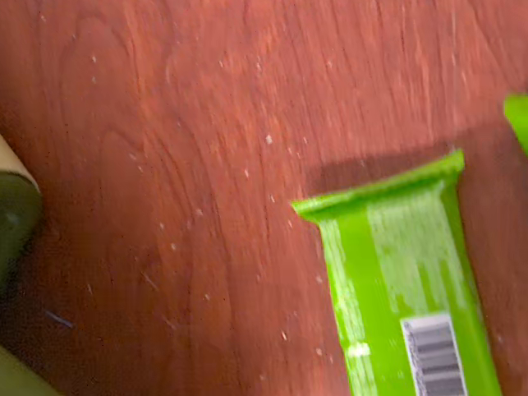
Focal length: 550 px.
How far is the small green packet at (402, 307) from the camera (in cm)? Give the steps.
Real span ≈ 4.1 cm
Opposite edges: (336, 321), (477, 292)
Apparent span = √((477 - 336)² + (321 - 292)²) = 144 px
Distance = focal length × real span / apparent span = 550 × 4.1 / 144 = 15.7 cm
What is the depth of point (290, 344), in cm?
18.6
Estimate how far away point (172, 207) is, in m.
0.202
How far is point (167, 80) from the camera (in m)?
0.198
